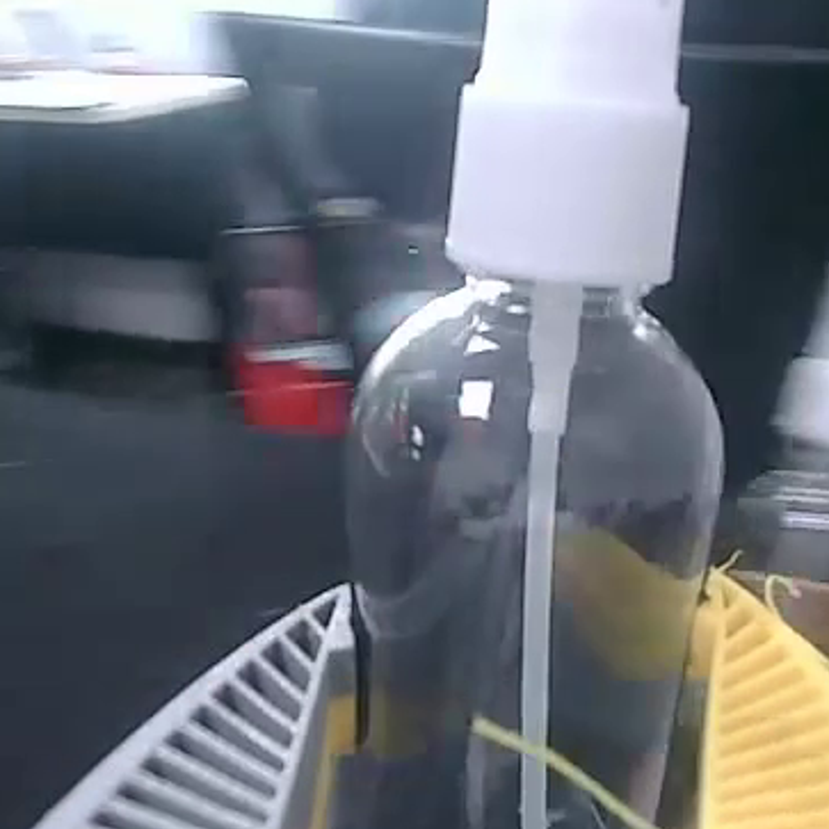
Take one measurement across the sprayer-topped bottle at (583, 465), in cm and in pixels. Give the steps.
Actual size ≈ 4.1 cm
Edges: (351, 450), (720, 475)
Size in the image = √((720 − 351)² + (475 − 450)²) = 370 px
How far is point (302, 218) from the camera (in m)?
0.69
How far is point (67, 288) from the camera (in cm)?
232.2
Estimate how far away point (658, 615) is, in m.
0.11
